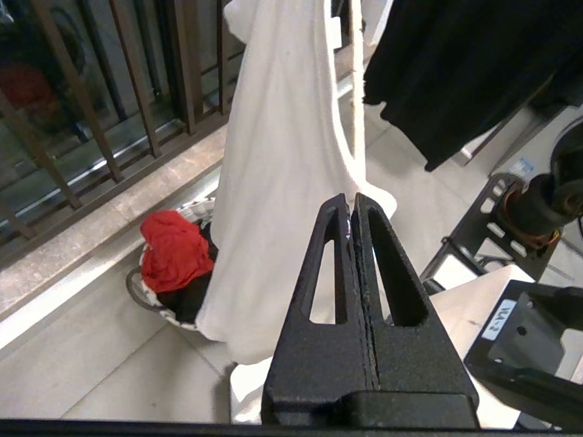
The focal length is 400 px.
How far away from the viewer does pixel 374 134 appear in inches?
72.24

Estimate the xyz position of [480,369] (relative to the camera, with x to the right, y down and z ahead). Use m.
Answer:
(0.148, 0.119, 0.300)

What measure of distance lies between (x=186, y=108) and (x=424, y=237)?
0.975 meters

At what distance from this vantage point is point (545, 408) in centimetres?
27.5

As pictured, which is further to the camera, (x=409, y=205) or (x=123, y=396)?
(x=409, y=205)

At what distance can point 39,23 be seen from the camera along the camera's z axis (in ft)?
2.303

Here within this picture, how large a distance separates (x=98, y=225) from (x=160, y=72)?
0.436 meters

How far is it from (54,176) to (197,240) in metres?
0.352

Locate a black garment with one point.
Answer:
(490,67)

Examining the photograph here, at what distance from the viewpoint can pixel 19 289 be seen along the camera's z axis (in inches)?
38.60

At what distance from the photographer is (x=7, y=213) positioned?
0.901 meters

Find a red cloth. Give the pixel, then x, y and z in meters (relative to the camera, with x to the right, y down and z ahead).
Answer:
(174, 252), at (-0.292, 0.084, 1.013)

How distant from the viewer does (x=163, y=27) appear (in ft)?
3.005

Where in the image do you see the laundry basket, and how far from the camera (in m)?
(147,297), 1.007 m

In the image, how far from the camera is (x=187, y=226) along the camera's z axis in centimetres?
105.9

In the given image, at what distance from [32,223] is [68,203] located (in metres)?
0.095

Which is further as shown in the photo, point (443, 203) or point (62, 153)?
point (443, 203)

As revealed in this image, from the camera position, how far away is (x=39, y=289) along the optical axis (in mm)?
1003

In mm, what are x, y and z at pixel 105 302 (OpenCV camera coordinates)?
(-562, 256, 1231)
